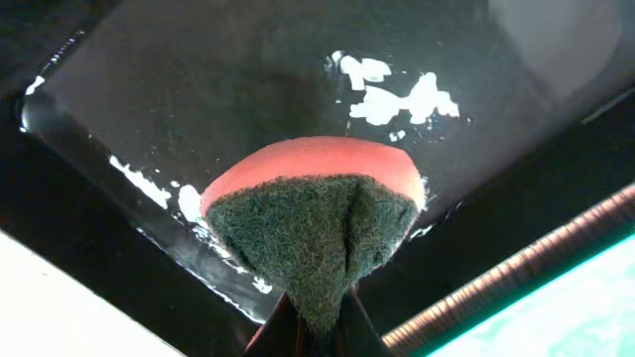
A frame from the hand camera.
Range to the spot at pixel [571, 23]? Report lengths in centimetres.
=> 13.7 centimetres
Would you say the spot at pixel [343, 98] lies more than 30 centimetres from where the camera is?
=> no
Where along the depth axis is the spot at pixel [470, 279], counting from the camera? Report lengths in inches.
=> 5.5 inches
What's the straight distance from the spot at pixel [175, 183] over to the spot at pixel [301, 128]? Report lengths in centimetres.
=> 6.7 centimetres
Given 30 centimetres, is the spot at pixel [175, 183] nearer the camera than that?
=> yes
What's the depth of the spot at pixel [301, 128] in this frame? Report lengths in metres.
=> 0.149 metres
